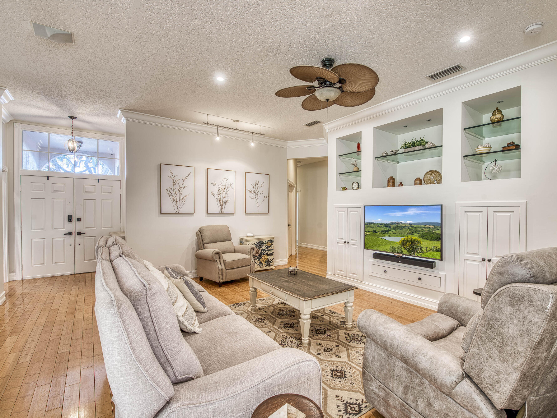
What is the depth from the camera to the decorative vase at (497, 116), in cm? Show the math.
Opposite edges: (497, 107), (497, 127)
Actual span across the line of sight ≈ 25.3 cm
Span in the image = 127 - 107 = 20 px
Focal length ≈ 260 px
Depth = focal length * actual span / span in the image = 260 * 25.3 / 20 = 328.9 cm
